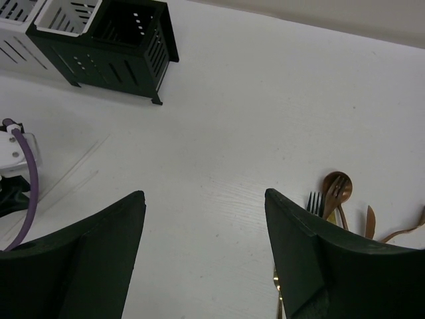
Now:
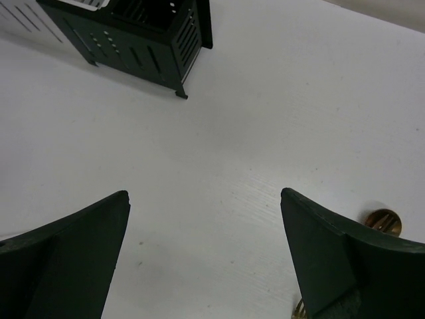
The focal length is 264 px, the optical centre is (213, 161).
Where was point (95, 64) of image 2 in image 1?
[78, 84]
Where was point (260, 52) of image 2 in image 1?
[220, 60]
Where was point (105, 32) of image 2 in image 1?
[87, 55]
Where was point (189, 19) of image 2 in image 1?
[156, 37]
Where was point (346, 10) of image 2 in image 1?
[285, 21]
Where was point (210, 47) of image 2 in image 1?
[177, 61]
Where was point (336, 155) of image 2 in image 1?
[293, 136]
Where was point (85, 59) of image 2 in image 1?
[68, 81]
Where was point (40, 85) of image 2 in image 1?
[29, 108]
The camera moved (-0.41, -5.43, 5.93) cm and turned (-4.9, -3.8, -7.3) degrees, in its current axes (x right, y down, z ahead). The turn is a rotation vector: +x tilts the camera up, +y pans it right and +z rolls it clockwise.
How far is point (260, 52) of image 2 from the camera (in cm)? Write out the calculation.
Same point in image 1: (220, 60)
Lens distortion: small
Without the rotation = (220, 60) rotated by (4.9, 3.8, 7.3) degrees = (253, 36)
Parallax in y = 36 - 52 = -16 px
Pixels from centre = 36 - 161 = -125 px
Depth = (focal length * move down - pixels from centre * move ahead) / parallax = (264 * (-5.43) - (-125) * 5.93) / (-16) = (-1433.52 - (-741.25)) / (-16) = -692.27 / (-16) = 43.3 cm
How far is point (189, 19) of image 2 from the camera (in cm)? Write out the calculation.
Same point in image 1: (156, 37)
Lens distortion: small
Without the rotation = (156, 37) rotated by (4.9, 3.8, 7.3) degrees = (190, 4)
Parallax in y = 4 - 19 = -15 px
Pixels from centre = 4 - 161 = -157 px
Depth = (focal length * move down - pixels from centre * move ahead) / parallax = (264 * (-5.43) - (-157) * 5.93) / (-15) = (-1433.52 - (-931.01)) / (-15) = -502.51 / (-15) = 33.5 cm
